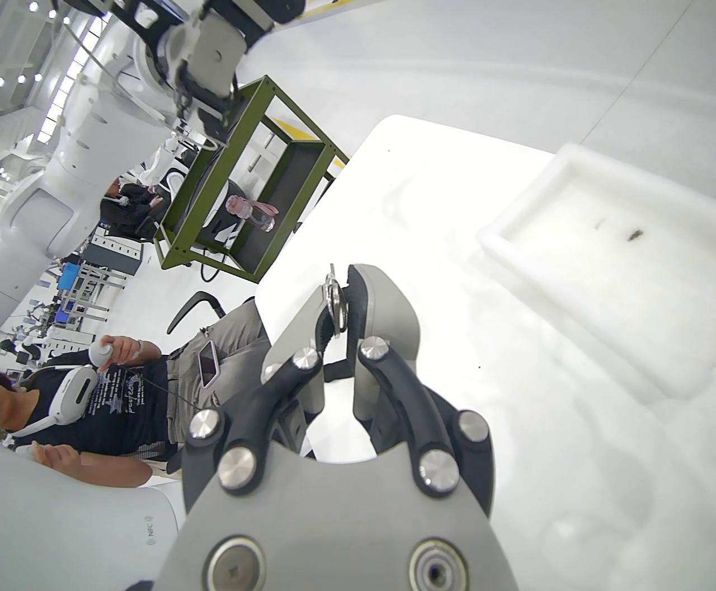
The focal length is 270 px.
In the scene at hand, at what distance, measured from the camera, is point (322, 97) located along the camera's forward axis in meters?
2.326

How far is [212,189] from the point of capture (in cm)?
86.3

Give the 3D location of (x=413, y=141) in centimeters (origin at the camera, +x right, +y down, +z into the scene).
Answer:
(14.3, -30.5, 54.8)

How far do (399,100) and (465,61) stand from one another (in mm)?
417

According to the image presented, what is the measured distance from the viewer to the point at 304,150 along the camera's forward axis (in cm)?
125.5

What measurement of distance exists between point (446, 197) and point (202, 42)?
1.274 ft

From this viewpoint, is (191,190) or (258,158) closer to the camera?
(191,190)

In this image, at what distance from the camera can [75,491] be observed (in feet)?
1.000

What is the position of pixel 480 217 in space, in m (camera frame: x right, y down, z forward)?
(0.211, -0.106, 0.405)

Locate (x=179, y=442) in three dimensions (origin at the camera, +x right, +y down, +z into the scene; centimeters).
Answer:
(-53.8, 50.8, 84.7)

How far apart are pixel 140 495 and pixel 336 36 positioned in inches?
143.49

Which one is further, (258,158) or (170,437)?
(258,158)

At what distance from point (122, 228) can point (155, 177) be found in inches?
36.82

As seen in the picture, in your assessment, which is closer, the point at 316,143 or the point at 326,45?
the point at 316,143

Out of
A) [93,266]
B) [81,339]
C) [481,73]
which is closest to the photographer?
[481,73]

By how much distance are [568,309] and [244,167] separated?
9.250ft

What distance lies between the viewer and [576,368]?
0.911 ft

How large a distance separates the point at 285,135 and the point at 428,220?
1.069 meters

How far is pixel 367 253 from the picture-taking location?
0.535 metres

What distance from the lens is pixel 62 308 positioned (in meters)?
4.269

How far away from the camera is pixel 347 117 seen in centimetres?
194.3

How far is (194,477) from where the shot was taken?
6.2 centimetres

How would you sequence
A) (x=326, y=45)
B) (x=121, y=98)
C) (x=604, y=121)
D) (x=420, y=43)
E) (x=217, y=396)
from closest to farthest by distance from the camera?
1. (x=121, y=98)
2. (x=217, y=396)
3. (x=604, y=121)
4. (x=420, y=43)
5. (x=326, y=45)
